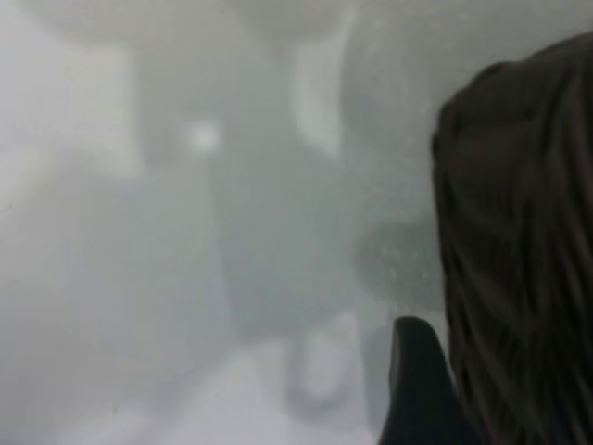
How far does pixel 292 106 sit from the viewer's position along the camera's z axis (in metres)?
0.190

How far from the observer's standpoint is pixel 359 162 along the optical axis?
0.201 m

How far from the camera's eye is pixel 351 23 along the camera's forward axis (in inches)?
7.46

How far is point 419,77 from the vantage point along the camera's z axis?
7.86 inches

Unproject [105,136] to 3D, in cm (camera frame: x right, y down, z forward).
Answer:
(-6.1, -2.9, 17.7)

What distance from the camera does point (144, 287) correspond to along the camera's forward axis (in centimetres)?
19.0

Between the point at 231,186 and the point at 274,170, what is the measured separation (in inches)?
0.63

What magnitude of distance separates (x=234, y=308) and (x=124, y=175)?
0.059m

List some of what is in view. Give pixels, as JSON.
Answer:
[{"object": "dark woven wall", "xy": [519, 250]}]

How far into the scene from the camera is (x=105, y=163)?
0.587 feet

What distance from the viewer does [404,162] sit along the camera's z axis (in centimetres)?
20.5

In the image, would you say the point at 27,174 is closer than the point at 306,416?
Yes

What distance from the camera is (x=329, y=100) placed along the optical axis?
19.3 cm

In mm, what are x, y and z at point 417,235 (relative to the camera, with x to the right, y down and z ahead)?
(43, 2, 213)

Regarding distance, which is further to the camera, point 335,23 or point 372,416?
point 372,416

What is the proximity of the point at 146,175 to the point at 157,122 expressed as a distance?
0.056ft

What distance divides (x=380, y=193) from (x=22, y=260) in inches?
4.74

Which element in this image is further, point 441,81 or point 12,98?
point 441,81
